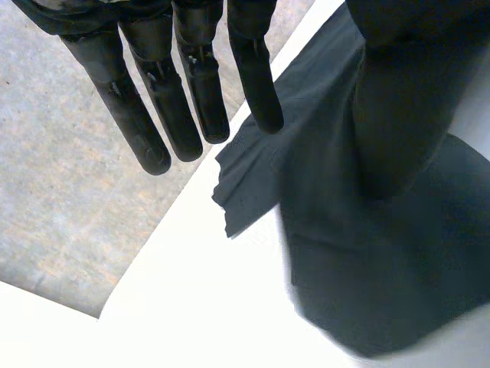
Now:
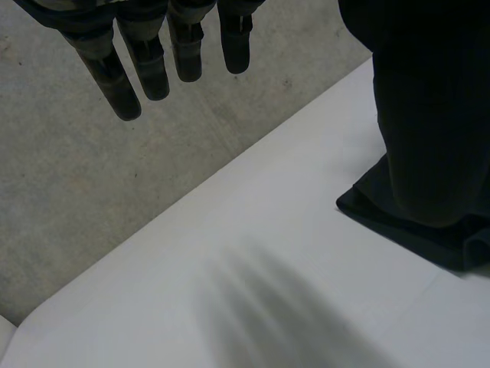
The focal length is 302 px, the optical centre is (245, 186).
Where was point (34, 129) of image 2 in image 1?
[44, 141]
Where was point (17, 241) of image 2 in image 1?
[70, 247]
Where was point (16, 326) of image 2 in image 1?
[97, 318]
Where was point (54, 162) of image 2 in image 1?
[74, 166]
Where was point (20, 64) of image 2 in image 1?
[7, 82]
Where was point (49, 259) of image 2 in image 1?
[102, 254]
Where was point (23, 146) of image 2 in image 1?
[41, 160]
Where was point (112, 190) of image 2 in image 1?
[134, 176]
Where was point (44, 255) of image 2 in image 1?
[97, 252]
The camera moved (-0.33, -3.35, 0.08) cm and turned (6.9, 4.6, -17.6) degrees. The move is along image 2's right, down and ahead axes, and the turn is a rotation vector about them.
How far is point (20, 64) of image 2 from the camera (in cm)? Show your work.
Same point in image 1: (7, 82)
Lens distortion: small
With the camera's turn undone = (7, 82) rotated by (-6.9, -4.6, 17.6) degrees = (17, 45)
Shift in y = 45 - 64 = -19 px
Pixels from centre = 45 - 186 = -141 px
Depth = (focal length * move down - pixels from centre * move ahead) / shift = (302 * (-3.35) - (-141) * 0.08) / (-19) = (-1011.7 - (-11.28)) / (-19) = -1000.42 / (-19) = 52.7 cm
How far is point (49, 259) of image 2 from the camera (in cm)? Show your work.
Same point in image 1: (102, 254)
Lens distortion: small
With the camera's turn undone = (102, 254) rotated by (-6.9, -4.6, 17.6) degrees = (46, 242)
Shift in y = 242 - 259 = -17 px
Pixels from centre = 242 - 186 = 56 px
Depth = (focal length * move down - pixels from centre * move ahead) / shift = (302 * (-3.35) - 56 * 0.08) / (-17) = (-1011.7 - 4.48) / (-17) = -1016.18 / (-17) = 59.8 cm
